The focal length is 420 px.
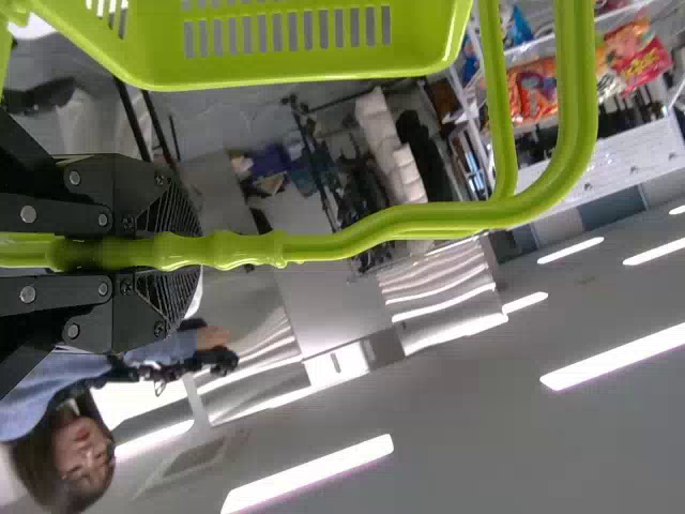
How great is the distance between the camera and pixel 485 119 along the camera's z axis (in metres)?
1.504

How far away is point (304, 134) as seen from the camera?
3.539m

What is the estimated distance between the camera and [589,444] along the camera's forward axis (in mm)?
2202

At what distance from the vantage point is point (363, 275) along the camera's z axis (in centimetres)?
345.9

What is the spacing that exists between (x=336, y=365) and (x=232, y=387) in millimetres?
999

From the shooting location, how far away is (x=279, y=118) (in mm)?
3644

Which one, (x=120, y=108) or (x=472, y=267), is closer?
(x=120, y=108)

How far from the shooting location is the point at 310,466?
3001mm

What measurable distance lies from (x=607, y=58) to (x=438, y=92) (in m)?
2.393

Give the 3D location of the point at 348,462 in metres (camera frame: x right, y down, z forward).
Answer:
(0.047, 1.446, 2.891)

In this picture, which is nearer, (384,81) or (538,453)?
(538,453)

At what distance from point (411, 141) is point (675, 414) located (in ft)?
8.004

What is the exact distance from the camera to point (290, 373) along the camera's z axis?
3963 millimetres

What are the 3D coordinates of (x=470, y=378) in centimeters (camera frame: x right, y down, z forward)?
(109.7, 107.1, 357.4)

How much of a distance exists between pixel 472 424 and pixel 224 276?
7.945 feet

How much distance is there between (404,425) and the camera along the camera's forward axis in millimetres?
3158
